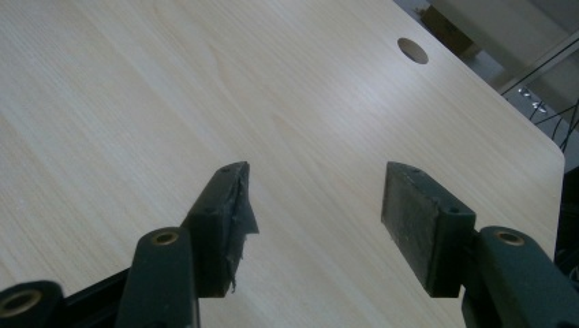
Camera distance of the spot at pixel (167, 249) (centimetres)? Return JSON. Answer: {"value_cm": 6.2}
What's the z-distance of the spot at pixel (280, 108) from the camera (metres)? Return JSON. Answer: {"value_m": 0.251}
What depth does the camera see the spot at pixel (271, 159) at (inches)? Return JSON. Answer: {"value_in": 8.7}
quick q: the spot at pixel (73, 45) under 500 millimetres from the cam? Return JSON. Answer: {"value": true}
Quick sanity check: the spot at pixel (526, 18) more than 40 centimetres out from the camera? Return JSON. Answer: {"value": true}
